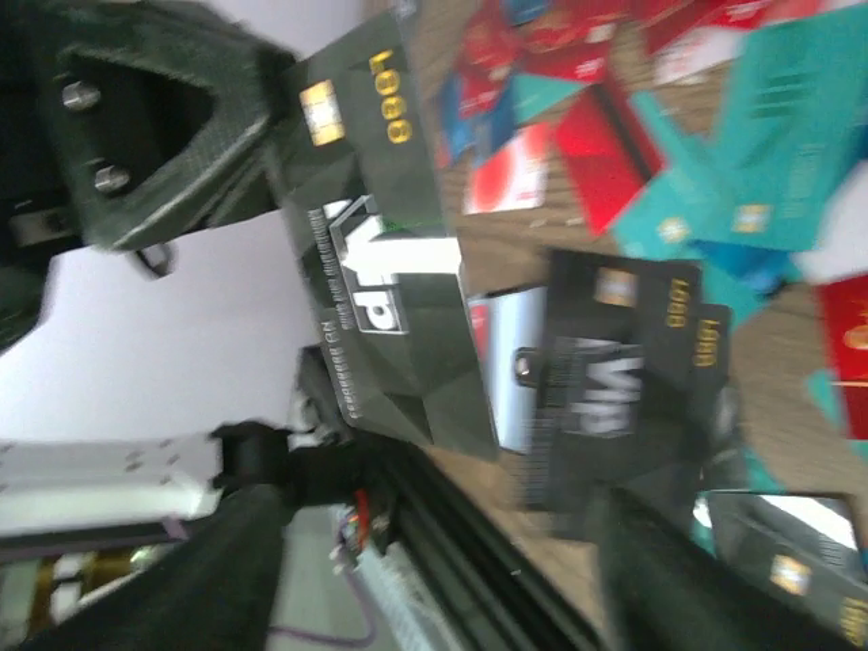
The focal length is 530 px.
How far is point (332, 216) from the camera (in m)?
0.118
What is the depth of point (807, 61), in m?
0.196
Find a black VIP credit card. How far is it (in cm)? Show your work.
Pixel: (350, 172)
Endpoints: (321, 51), (426, 443)
Size in the image = √((426 - 321)² + (443 - 51)²) = 406 px
True size ≈ 8.9 cm
Distance from the camera = focal length · true size / size in the image = 530 · 8.9 / 406 = 11.6 cm
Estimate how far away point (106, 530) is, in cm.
73.7
